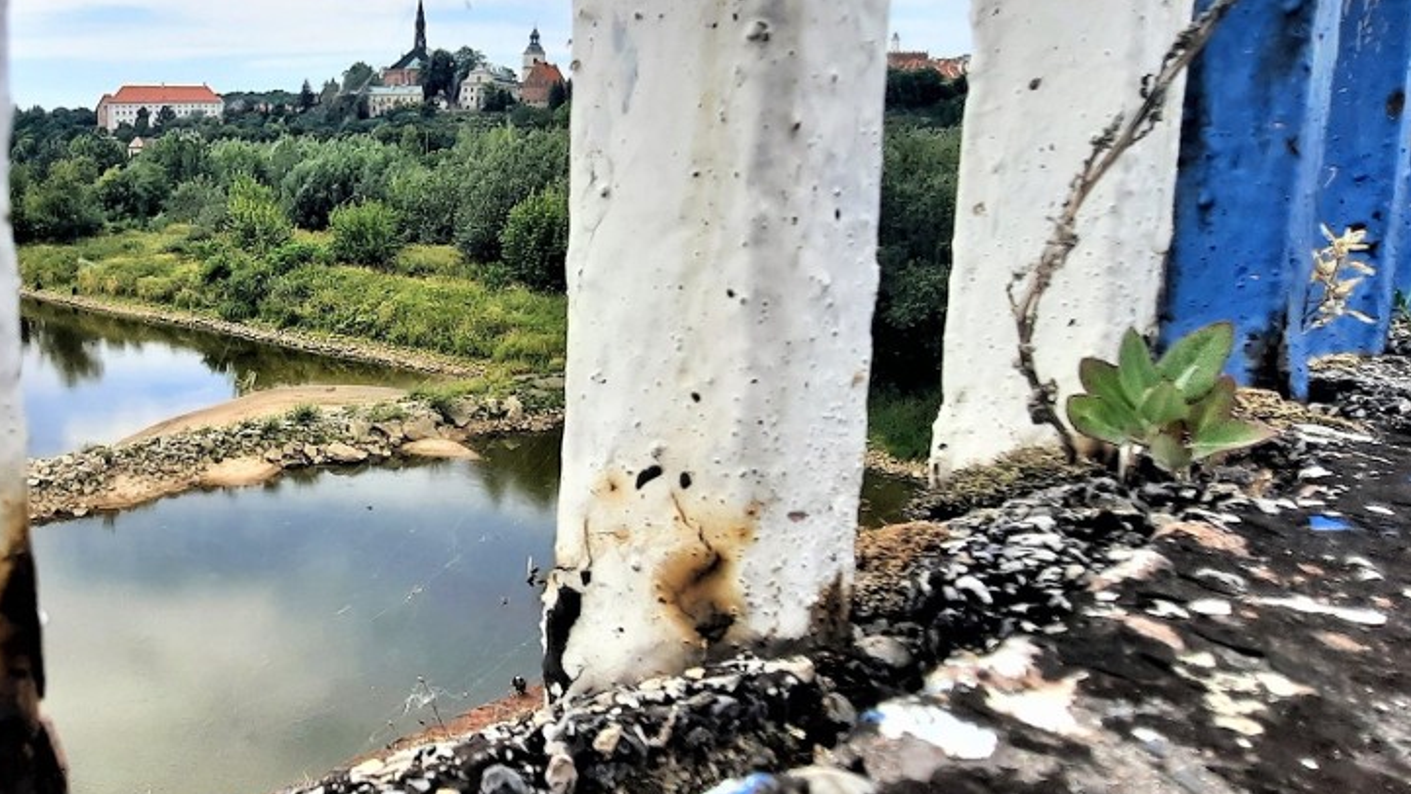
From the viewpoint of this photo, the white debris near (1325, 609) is 289 mm away.
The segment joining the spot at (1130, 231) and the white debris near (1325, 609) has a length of 84 mm.
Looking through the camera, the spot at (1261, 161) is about 331 mm away.
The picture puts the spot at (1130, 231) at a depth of 313 mm.
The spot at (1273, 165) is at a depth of 330 mm.
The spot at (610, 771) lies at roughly 270 mm from the camera.
